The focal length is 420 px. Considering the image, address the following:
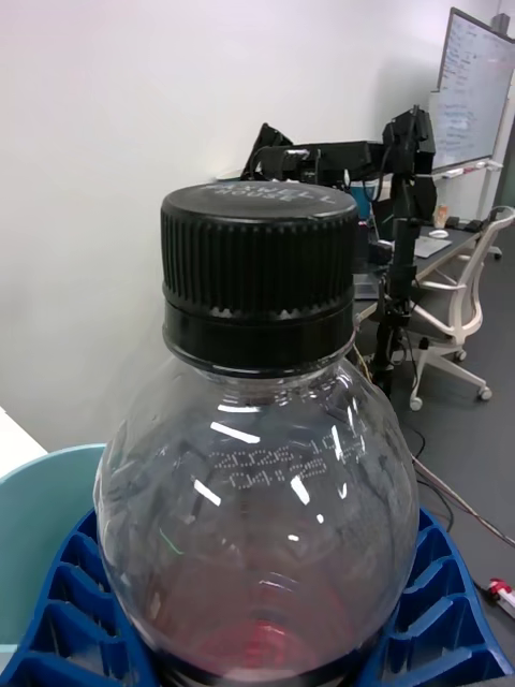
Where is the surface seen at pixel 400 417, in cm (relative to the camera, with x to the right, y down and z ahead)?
(71.8, 34.4, 205.8)

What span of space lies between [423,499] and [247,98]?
5.947 feet

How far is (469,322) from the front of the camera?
2070 mm

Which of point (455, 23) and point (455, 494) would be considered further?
point (455, 23)

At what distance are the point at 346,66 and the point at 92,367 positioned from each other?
6.778ft

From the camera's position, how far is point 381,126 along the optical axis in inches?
107.37

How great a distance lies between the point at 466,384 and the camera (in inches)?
90.50

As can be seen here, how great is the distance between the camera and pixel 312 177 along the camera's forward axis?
0.65 m

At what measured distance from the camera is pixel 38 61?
1.18m

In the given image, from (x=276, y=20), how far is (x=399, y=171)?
1.69 meters

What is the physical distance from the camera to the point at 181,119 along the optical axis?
1590mm

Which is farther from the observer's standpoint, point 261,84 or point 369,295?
point 261,84

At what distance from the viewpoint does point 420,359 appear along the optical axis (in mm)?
2272

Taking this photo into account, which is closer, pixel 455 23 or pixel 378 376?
pixel 378 376

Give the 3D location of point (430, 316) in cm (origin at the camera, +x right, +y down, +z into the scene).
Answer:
(83.1, -14.5, 197.3)

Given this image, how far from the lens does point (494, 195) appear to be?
5217 millimetres

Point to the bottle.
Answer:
(259, 473)

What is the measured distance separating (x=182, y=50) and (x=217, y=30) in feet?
0.65
